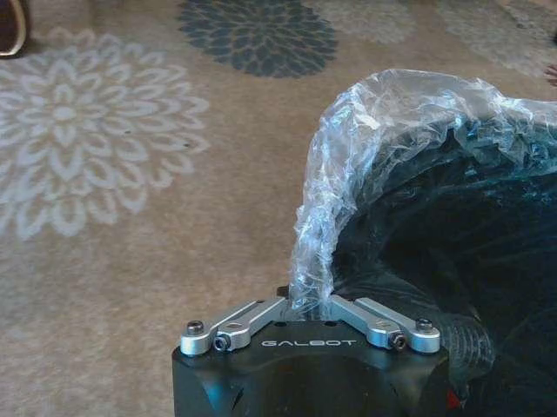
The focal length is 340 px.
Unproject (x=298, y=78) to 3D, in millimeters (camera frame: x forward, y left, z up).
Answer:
(719, -39, 284)

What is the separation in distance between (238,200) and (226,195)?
2.0 cm

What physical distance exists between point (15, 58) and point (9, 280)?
0.406 m

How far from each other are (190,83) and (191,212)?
0.927 feet

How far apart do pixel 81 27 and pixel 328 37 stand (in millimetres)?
535

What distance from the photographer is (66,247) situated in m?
0.431

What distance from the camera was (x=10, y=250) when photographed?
414mm

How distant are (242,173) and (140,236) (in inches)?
7.29

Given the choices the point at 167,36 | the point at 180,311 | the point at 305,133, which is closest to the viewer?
the point at 180,311

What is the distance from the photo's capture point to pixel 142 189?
1.634 feet

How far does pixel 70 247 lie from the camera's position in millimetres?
432

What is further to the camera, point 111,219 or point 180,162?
point 180,162

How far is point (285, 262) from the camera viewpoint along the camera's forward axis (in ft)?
1.603

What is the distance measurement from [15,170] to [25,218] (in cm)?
8.2

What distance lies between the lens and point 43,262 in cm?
41.5

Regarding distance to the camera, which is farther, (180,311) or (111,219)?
(111,219)

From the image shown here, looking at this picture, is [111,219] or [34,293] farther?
[111,219]

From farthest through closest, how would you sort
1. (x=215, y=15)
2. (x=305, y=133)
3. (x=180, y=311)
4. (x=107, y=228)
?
(x=215, y=15) > (x=305, y=133) > (x=107, y=228) > (x=180, y=311)

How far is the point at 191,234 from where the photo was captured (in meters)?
0.479

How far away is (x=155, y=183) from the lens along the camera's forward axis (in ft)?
1.667

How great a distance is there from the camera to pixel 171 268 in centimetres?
44.7

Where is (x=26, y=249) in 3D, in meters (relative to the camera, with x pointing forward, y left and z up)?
(0.418, 0.313, -0.045)

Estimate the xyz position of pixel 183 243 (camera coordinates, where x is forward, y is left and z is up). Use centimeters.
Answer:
(46.8, 13.3, -4.2)
